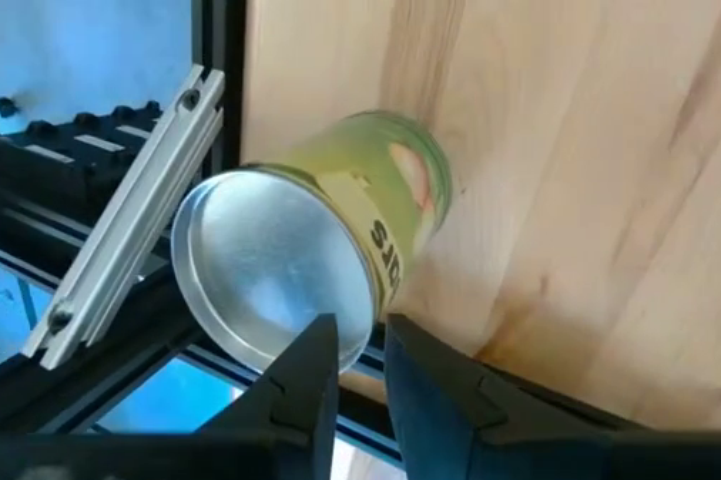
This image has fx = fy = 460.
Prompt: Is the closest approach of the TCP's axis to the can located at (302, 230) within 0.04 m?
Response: Yes

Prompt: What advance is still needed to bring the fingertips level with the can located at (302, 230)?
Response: 2.0 cm

